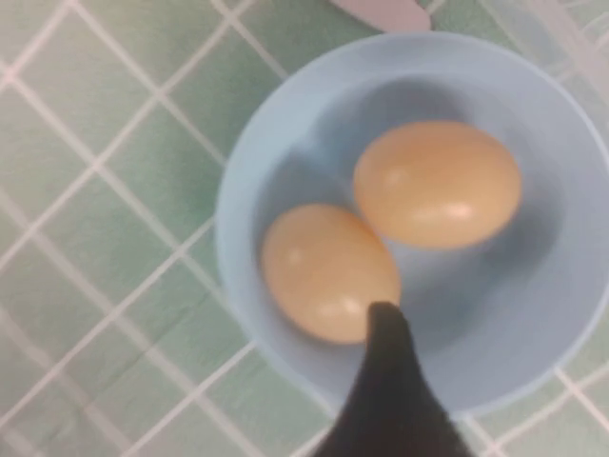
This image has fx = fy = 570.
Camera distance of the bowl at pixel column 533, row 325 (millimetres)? Approximately 204mm
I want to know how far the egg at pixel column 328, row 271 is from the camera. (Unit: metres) Approximately 0.192m
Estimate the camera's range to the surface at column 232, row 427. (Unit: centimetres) Approximately 25.0cm
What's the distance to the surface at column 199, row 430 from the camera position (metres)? Approximately 0.253m
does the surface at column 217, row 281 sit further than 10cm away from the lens Yes
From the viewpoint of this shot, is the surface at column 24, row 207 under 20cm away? No
